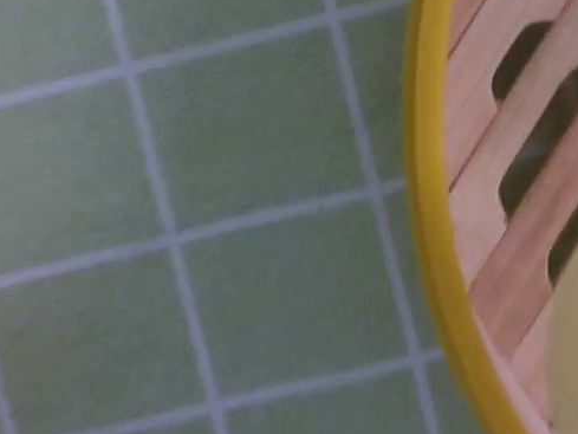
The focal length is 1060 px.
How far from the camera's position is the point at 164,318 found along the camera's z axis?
0.255m

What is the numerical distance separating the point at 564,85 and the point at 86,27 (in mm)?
111

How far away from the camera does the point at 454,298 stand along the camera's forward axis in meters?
0.180

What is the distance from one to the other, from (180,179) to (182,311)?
31mm

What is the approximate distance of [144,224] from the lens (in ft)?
0.833

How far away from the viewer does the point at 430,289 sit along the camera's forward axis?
18.2cm

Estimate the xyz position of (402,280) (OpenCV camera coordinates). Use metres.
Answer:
(0.026, 0.015, 0.245)

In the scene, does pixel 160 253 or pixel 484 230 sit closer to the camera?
pixel 484 230

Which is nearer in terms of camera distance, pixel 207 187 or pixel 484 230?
pixel 484 230

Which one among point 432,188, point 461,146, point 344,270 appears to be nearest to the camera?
point 432,188

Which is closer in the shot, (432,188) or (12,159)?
(432,188)

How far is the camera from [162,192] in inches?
9.95

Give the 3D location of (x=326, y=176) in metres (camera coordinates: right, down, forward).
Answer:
(0.009, -0.009, 0.246)

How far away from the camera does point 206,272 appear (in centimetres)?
25.2

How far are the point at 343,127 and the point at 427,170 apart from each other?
0.068 metres

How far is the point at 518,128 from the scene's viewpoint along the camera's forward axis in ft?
0.701

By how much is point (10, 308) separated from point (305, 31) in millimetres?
95

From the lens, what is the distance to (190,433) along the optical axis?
256 millimetres

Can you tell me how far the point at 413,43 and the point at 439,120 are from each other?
14 millimetres

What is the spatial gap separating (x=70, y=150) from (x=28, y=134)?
0.010 m

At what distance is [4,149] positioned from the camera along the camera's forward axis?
258 millimetres

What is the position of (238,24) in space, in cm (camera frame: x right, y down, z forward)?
(-1.2, -4.4, 24.7)

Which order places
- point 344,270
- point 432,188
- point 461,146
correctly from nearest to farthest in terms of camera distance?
point 432,188 < point 461,146 < point 344,270
